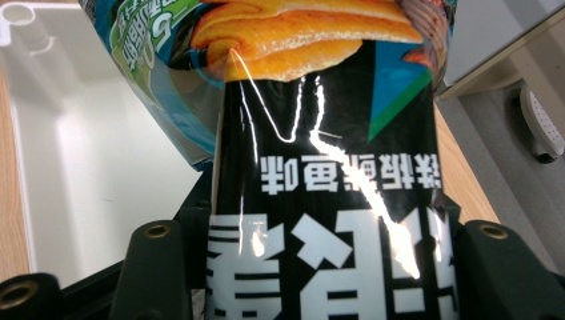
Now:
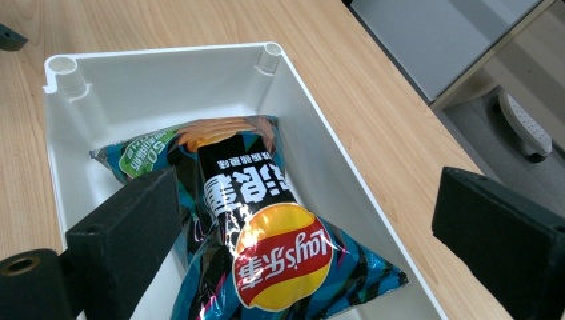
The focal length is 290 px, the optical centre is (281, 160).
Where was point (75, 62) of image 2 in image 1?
[33, 11]
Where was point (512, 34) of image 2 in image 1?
[548, 23]
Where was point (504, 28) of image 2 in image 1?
[541, 16]
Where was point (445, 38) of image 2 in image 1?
[475, 19]
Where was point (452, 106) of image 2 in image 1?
[469, 93]
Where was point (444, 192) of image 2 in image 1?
on the gripper
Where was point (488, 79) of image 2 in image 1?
[512, 70]
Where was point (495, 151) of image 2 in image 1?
[503, 146]
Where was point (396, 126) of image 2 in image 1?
hidden
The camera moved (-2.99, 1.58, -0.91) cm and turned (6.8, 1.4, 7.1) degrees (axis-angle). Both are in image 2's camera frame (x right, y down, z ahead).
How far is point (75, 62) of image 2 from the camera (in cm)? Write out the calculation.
Same point in image 1: (33, 11)
Lens distortion: small
Corrected for the turn = (33, 11) rotated by (-6.8, -1.4, -7.1) degrees = (18, 80)
Shift in x = 18 - 75 = -57 px
Pixels from centre = 18 - 281 = -263 px
Depth = (focal length * move right - pixels from centre * move ahead) / shift = (290 * (-2.99) - (-263) * (-0.91)) / (-57) = (-867.1 - 239.33) / (-57) = -1106.43 / (-57) = 19.4 cm
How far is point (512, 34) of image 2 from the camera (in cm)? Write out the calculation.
Same point in image 1: (548, 23)
Lens distortion: small
Corrected for the turn = (548, 23) rotated by (-6.8, -1.4, -7.1) degrees = (507, 37)
Shift in x = 507 - 512 = -5 px, too small to triangulate
Estimated depth: about 106.1 cm
